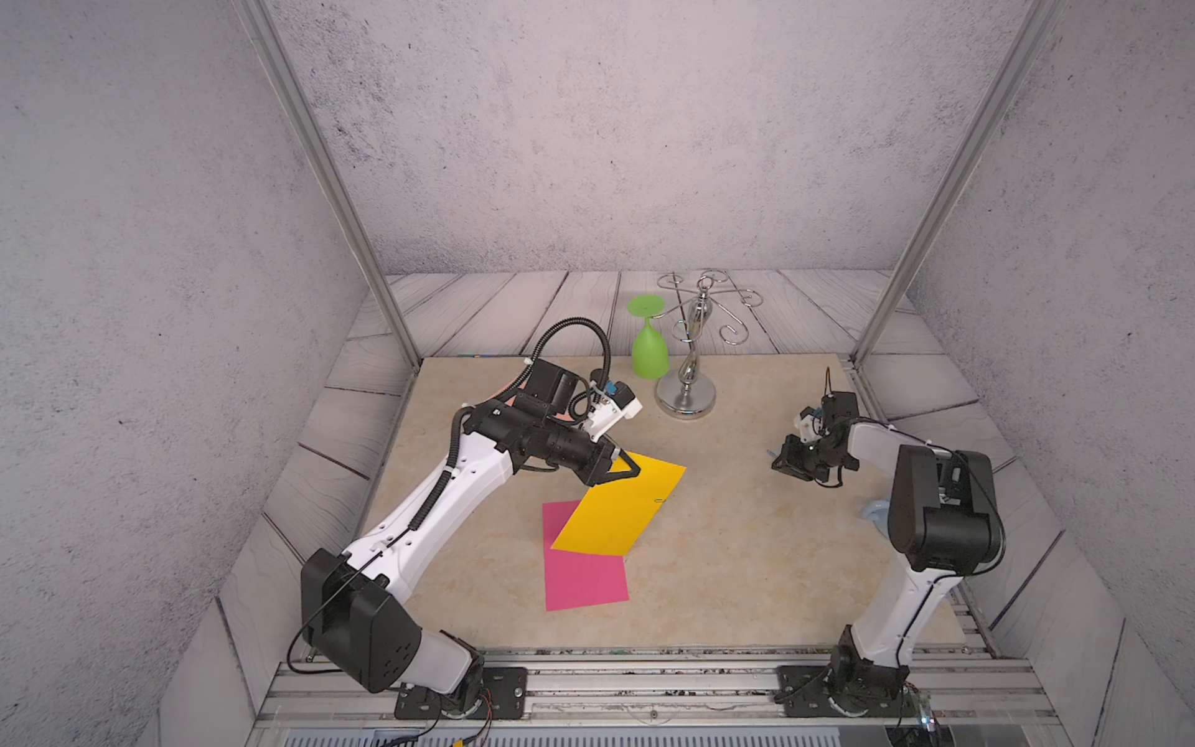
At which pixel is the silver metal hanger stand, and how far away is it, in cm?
(712, 289), 92.5 cm
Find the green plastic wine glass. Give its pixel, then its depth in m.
(650, 361), 1.016 m
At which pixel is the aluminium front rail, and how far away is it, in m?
(651, 694), 0.758 m
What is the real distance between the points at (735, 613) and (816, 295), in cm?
74.8
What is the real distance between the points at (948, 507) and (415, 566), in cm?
58.1
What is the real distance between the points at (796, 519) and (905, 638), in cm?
35.0
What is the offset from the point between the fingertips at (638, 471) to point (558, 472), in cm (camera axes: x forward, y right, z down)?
-5.1, -11.7, -0.7
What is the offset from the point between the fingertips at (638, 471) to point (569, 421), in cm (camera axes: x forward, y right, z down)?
-5.9, -10.1, -8.1
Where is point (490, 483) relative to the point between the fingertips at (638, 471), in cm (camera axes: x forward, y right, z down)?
-20.2, -17.5, -2.0
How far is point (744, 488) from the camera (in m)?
0.990
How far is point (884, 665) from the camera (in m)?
0.631
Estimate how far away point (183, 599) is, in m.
0.595
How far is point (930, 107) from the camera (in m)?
0.827
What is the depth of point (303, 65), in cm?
77.2
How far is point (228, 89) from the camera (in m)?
0.672
